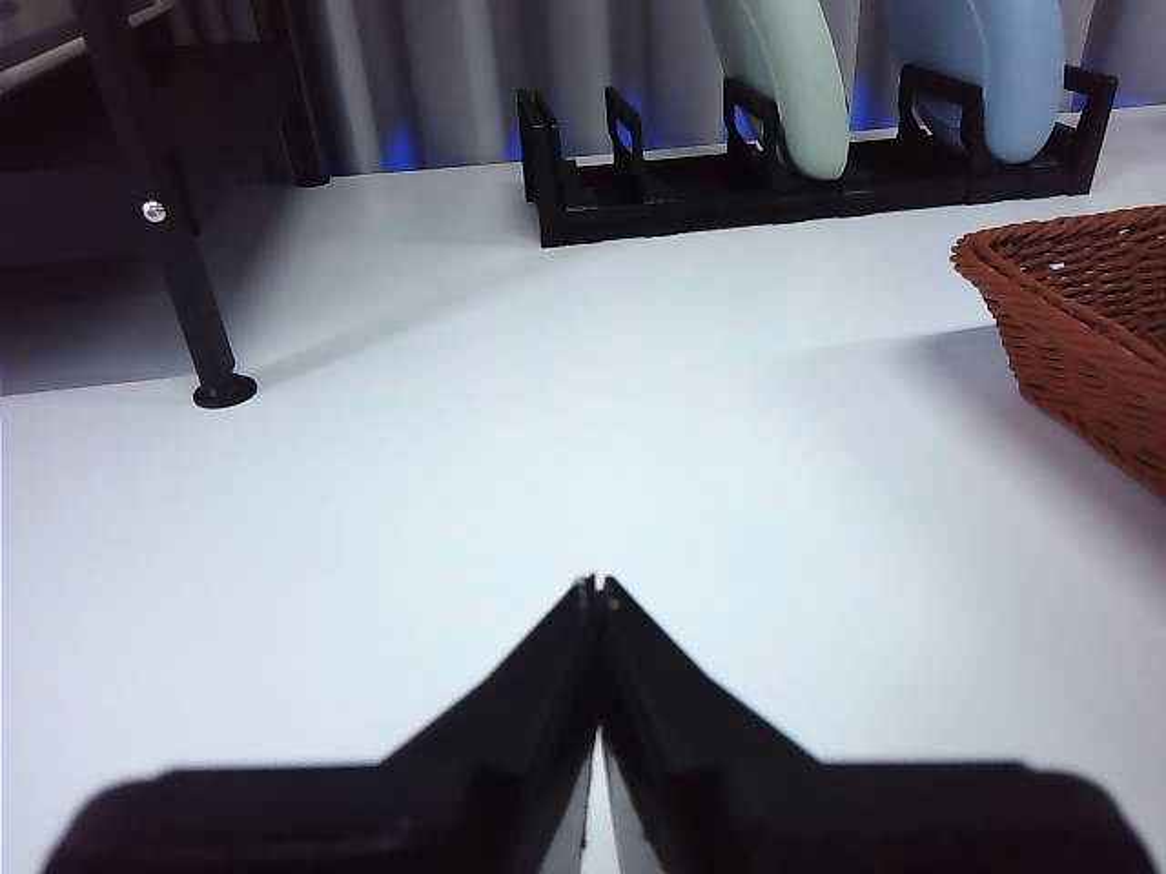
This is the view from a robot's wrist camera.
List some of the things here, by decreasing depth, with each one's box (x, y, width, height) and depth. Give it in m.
- gray curtain: [171, 0, 995, 173], 0.719 m
- light blue plate: [887, 0, 179, 164], 0.517 m
- black metal shelf rack: [0, 0, 328, 408], 0.325 m
- brown wicker basket: [953, 206, 213, 291], 0.307 m

